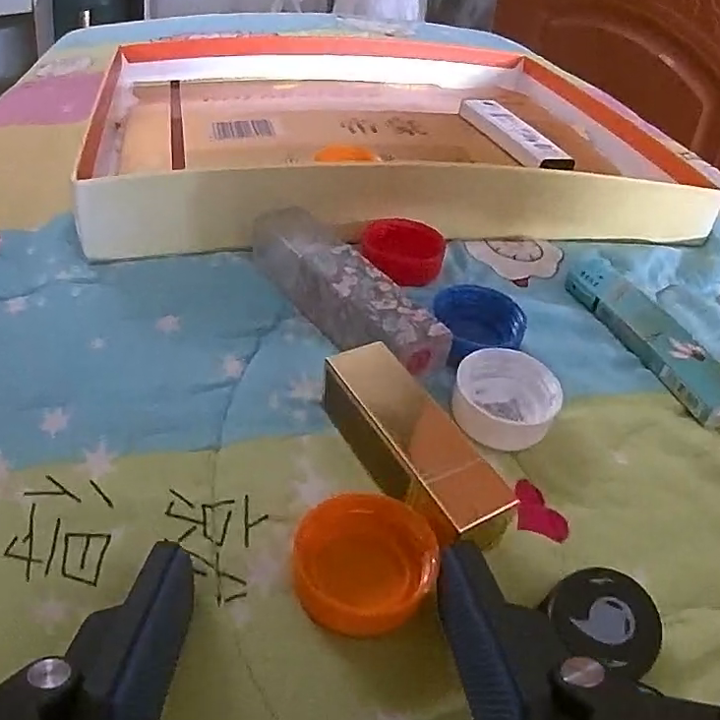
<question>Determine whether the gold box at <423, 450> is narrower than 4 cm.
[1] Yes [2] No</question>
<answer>[1]</answer>
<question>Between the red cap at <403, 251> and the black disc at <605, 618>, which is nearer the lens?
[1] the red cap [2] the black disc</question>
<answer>[2]</answer>
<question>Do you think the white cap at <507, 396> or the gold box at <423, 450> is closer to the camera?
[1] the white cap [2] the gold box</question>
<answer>[2]</answer>
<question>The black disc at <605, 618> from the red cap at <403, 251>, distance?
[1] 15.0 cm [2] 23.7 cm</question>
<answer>[1]</answer>
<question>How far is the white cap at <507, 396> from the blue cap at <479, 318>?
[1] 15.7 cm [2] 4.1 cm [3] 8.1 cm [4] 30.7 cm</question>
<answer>[2]</answer>
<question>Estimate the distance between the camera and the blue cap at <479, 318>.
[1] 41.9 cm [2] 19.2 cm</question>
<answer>[2]</answer>
